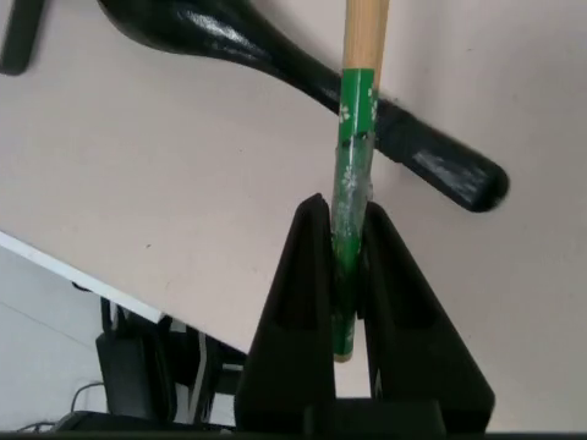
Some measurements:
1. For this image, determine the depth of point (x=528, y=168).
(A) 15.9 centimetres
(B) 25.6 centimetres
A
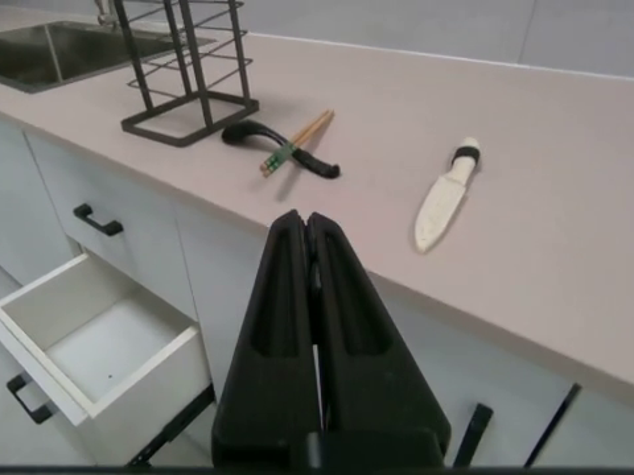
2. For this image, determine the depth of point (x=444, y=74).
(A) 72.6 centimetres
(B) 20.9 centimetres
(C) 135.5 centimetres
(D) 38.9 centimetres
A
